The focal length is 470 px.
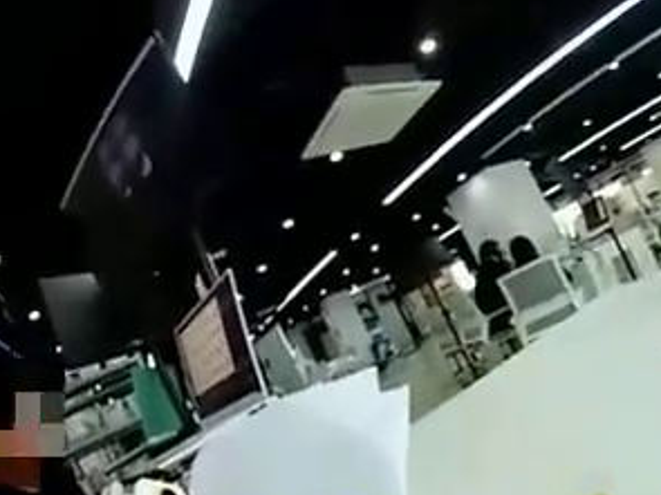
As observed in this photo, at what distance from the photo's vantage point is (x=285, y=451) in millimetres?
352

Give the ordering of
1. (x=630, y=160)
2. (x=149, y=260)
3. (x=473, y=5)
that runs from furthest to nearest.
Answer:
(x=630, y=160) → (x=473, y=5) → (x=149, y=260)

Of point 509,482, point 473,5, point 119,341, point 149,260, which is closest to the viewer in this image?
point 509,482

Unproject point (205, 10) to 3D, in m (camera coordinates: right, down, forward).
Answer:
(-0.646, -1.070, 1.940)

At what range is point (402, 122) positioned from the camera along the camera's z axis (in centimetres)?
377.8

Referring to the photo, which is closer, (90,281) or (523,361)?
(523,361)

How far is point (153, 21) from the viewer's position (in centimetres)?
226.5

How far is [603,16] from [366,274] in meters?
3.558

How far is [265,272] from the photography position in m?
5.547

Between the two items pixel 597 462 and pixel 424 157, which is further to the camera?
pixel 424 157

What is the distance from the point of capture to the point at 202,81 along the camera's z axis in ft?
9.691

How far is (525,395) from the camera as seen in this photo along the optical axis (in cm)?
56.9

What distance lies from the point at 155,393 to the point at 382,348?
377.5cm

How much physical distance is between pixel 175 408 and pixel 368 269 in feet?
12.427

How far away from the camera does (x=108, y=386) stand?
15.178 feet

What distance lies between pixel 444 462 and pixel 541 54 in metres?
4.223

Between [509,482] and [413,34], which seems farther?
[413,34]

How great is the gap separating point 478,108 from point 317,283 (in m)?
2.572

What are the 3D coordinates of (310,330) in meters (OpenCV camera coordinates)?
(-0.246, 0.926, 5.346)

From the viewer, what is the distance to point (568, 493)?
0.266m

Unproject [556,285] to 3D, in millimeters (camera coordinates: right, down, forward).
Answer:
(1440, 236, 2778)

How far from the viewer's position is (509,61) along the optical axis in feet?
12.857

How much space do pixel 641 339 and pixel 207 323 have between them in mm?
798
